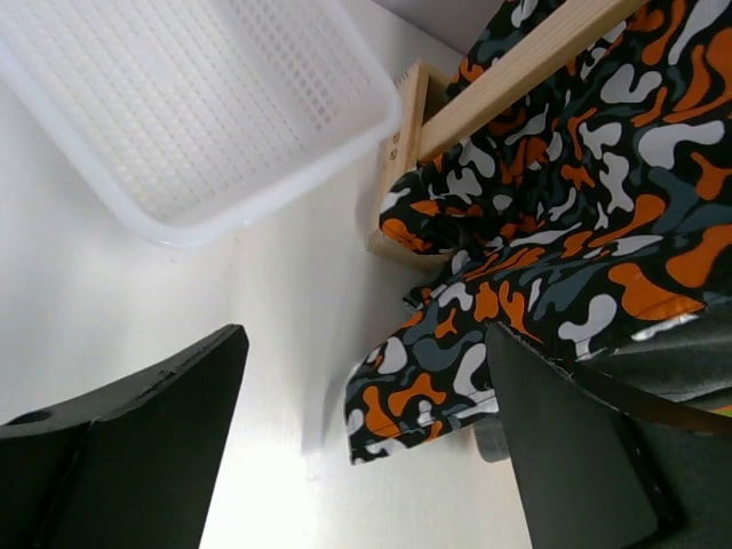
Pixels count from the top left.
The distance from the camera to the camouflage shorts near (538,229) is thirty-eight centimetres.
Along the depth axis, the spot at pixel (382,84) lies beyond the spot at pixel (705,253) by nineteen centimetres.
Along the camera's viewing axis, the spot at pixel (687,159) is twenty-five centimetres out.
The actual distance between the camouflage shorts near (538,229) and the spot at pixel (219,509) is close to thirty-three centimetres.
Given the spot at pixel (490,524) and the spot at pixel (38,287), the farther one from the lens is the spot at pixel (490,524).
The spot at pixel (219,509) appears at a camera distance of thirty-two centimetres.
